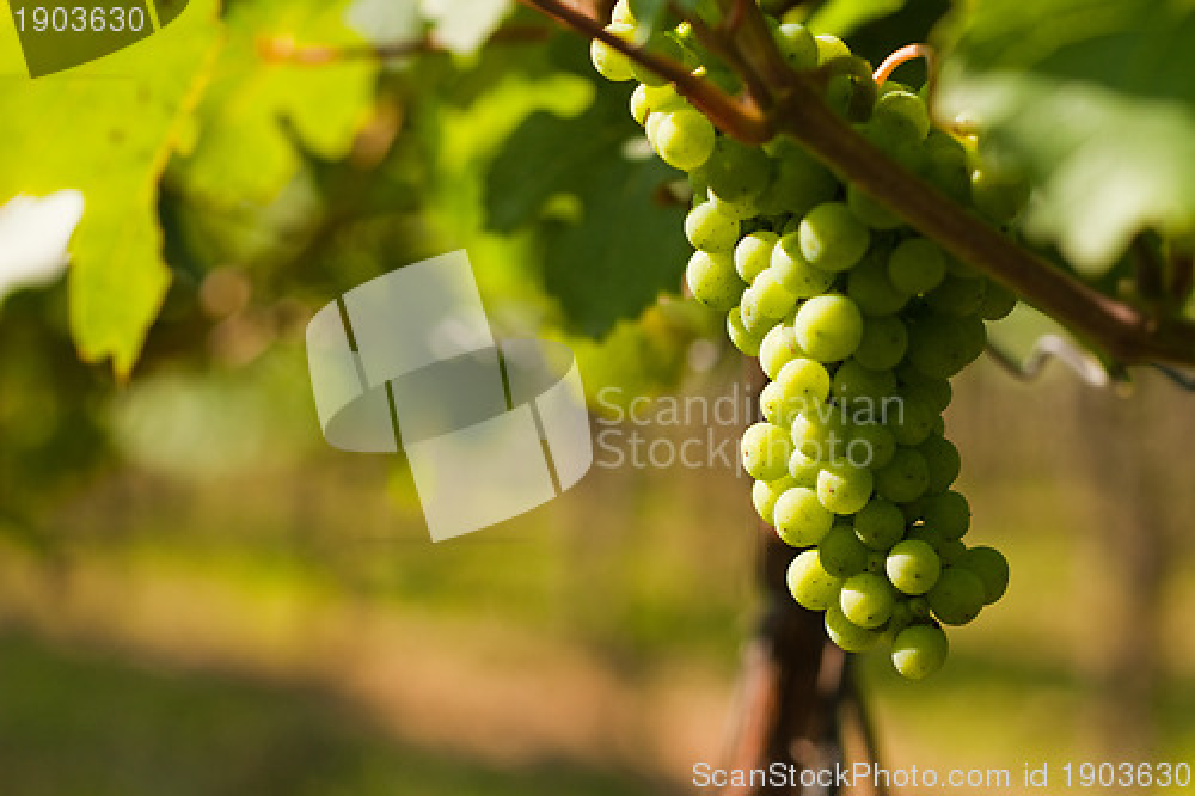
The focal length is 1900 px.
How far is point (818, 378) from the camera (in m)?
0.372
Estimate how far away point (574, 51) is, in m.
0.510
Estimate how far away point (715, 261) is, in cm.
39.0
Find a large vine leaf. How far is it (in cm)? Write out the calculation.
Position in the image: (591, 213)
Opposite edges: (541, 113), (641, 309)
Size in pixels = sqrt((641 - 541)^2 + (309 - 113)^2) = 220 px
Real size: about 6.0 cm
Distance from the camera = focal length * real size / size in pixels = 1900 * 6.0 / 220 = 51.8 cm
